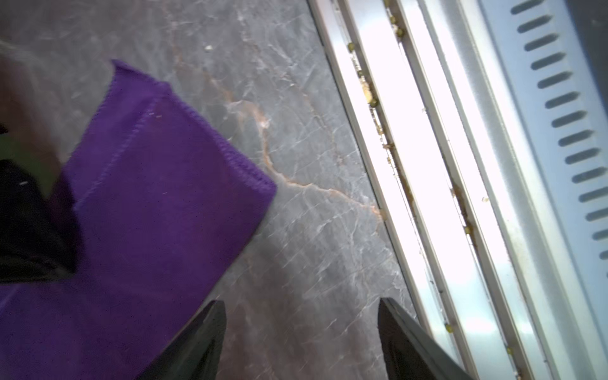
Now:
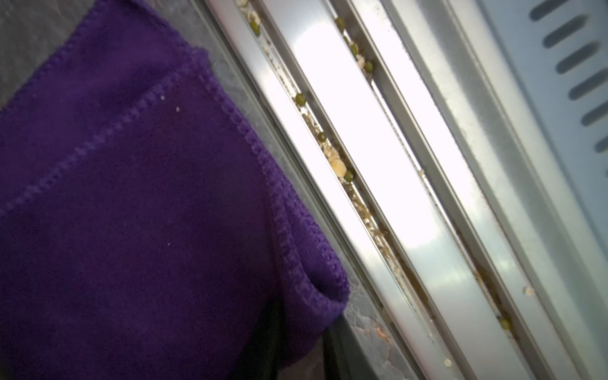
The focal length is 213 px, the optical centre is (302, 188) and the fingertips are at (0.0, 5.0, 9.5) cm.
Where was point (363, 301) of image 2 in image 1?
[366, 185]
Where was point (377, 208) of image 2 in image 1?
[389, 129]
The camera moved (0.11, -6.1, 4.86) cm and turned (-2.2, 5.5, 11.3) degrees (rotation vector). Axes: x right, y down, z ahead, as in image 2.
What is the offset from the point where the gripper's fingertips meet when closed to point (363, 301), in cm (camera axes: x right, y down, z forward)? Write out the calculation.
Same point in image 1: (366, 185)
Lens distortion: small
Without the rotation = (366, 185) rotated by (2.2, -5.5, -11.3) degrees = (342, 167)
Shift in y = 167 - 301 = -134 px
Pixels from centre = 167 - 188 = -21 px
Depth = (focal length * move down - pixels from centre * move ahead) / shift = (213 * (-6.1) - (-21) * 4.86) / (-134) = (-1299.3 - (-102.06)) / (-134) = -1197.24 / (-134) = 8.9 cm
Right of the camera ~ 2.6 cm
Down from the camera ~ 4.5 cm
From the fingertips = (right, down, depth) - fingertips = (2.6, 4.5, 8.9) - (0.0, 5.0, 9.5) = (2.6, -0.5, -0.6) cm
Between the fingers? maybe
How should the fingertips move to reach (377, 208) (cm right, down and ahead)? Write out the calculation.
Same point in image 1: (389, 129)
Lens distortion: small
Without the rotation = (389, 129) rotated by (2.2, -5.5, -11.3) degrees = (353, 108)
Shift in y = 108 - 208 = -100 px
Pixels from centre = 108 - 188 = -80 px
Depth = (focal length * move down - pixels from centre * move ahead) / shift = (213 * (-6.1) - (-80) * 4.86) / (-100) = (-1299.3 - (-388.8)) / (-100) = -910.5 / (-100) = 9.1 cm
Right of the camera = (x - centre x) * depth / focal length = (377 - 302) * 9.1 / 213 = 3.2 cm
Down from the camera = (y - centre y) * depth / focal length = (208 - 188) * 9.1 / 213 = 0.9 cm
From the fingertips = (right, down, depth) - fingertips = (3.2, 0.9, 9.1) - (0.0, 5.0, 9.5) = (3.2, -4.1, -0.4) cm
Between the fingers? no
